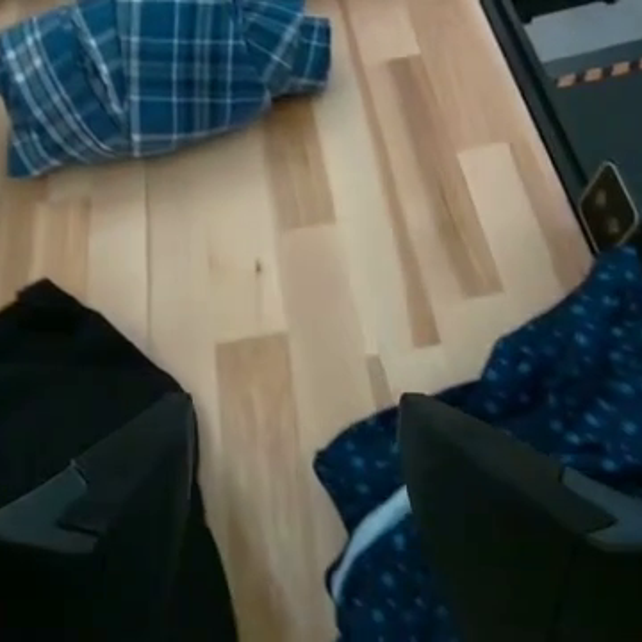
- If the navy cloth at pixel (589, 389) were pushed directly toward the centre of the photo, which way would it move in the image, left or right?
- Left.
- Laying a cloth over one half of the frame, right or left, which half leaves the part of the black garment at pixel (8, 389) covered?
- Left.
